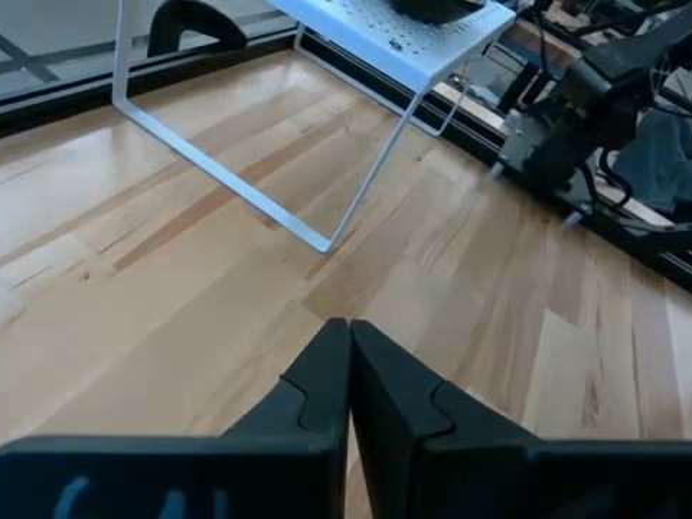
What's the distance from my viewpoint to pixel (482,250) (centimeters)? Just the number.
46.0
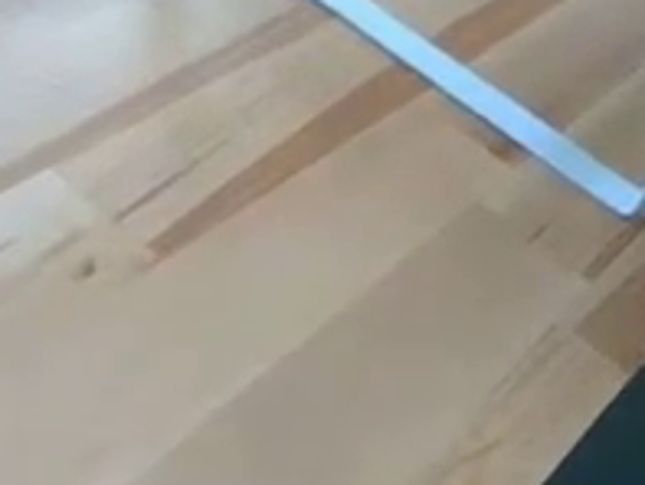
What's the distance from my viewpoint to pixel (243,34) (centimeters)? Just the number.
37.7
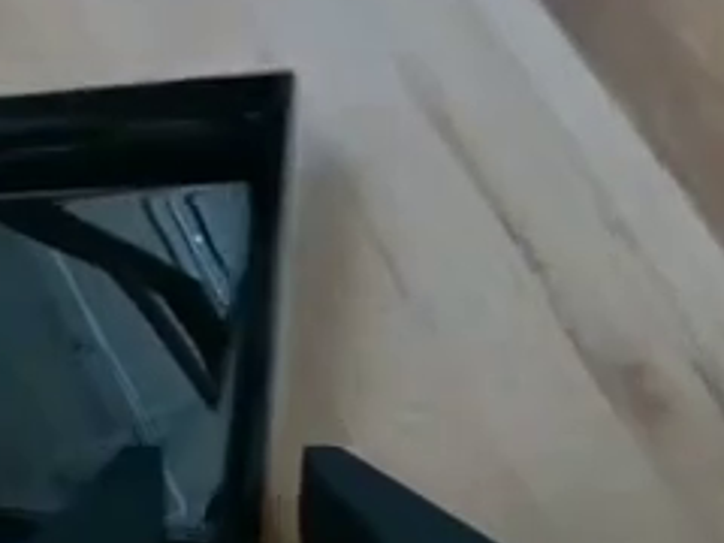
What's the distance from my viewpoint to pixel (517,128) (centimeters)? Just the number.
12.5
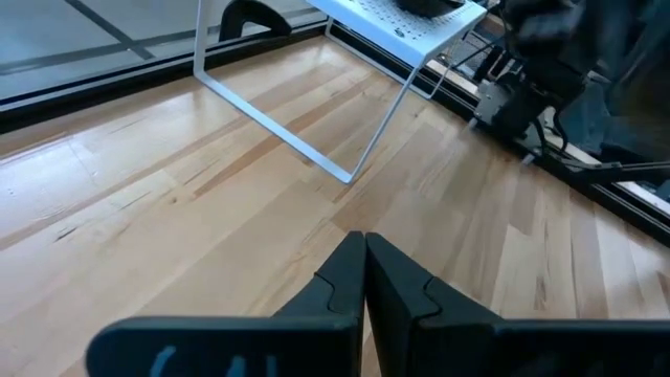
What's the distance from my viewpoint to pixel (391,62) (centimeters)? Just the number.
60.2
